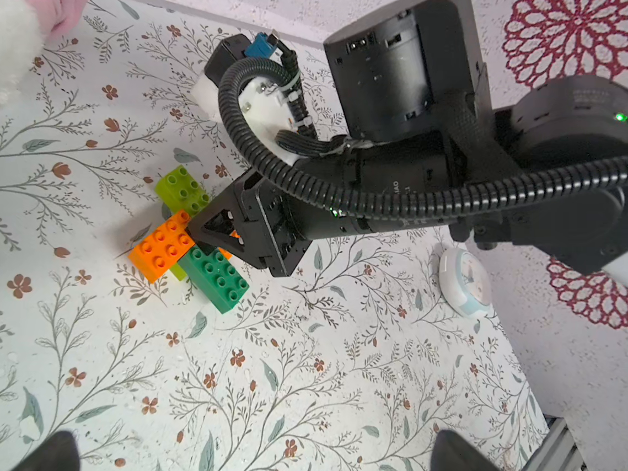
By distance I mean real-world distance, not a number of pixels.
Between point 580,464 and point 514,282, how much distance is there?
0.997ft

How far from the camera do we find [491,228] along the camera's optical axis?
22.0 cm

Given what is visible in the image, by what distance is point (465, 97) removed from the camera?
0.18 meters

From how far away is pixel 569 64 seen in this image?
67.7 centimetres

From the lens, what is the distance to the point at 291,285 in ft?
1.41

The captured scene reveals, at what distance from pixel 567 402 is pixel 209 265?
0.72m

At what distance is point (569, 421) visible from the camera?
737 mm

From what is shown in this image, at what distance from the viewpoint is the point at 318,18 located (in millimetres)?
686

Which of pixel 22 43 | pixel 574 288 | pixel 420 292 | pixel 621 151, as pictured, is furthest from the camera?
pixel 574 288

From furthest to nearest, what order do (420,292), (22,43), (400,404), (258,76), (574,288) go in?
(574,288), (420,292), (400,404), (22,43), (258,76)

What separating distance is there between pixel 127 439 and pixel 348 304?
0.29m

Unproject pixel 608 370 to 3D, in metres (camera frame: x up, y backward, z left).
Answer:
(-0.210, -0.691, -0.478)

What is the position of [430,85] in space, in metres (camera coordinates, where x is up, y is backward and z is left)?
(0.067, -0.186, -0.053)

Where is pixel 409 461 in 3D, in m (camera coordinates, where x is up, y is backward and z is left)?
(-0.251, -0.456, -0.108)

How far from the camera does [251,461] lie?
327 millimetres

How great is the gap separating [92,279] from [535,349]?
0.78 m

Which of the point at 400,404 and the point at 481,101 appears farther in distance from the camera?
the point at 400,404

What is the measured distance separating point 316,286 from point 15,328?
0.31 meters

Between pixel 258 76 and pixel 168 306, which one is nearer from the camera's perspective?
pixel 258 76

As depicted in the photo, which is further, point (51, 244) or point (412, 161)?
point (51, 244)

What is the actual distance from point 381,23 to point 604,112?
0.345 ft

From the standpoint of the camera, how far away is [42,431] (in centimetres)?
23.5

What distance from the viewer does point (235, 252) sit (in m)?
0.28
